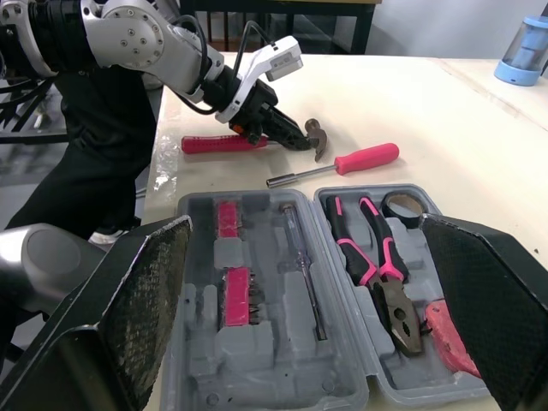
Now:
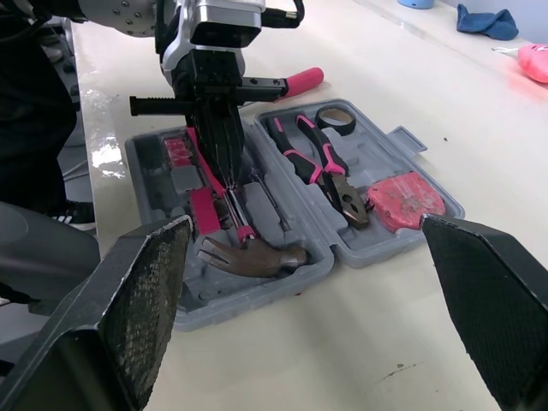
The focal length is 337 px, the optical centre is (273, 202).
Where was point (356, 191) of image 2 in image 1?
[413, 305]
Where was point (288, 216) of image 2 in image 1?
[327, 322]
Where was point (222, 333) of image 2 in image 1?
out of view
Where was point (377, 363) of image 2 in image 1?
out of view
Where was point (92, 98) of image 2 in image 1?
[163, 145]
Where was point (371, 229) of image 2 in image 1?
[424, 358]
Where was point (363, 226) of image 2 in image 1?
[414, 354]
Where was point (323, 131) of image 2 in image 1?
[387, 221]
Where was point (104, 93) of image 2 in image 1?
[177, 142]
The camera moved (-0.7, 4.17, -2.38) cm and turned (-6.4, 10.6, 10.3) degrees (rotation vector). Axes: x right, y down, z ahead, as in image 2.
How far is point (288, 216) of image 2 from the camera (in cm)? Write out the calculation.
Same point in image 1: (327, 322)
Lens distortion: small
Corrected for the turn = (327, 322) rotated by (6.4, -10.6, -10.3) degrees = (280, 274)
Disparity in y = 274 - 216 = 58 px
Pixels from centre = 274 - 202 = 72 px
Depth = (focal length * move down - pixels from centre * move ahead) / disparity = (337 * 4.17 - 72 * (-2.38)) / 58 = (1405.29 - (-171.36)) / 58 = 1576.65 / 58 = 27.2 cm
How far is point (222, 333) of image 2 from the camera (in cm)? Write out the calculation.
Same point in image 1: out of view, so can't triangulate
Depth ~ 22.0 cm
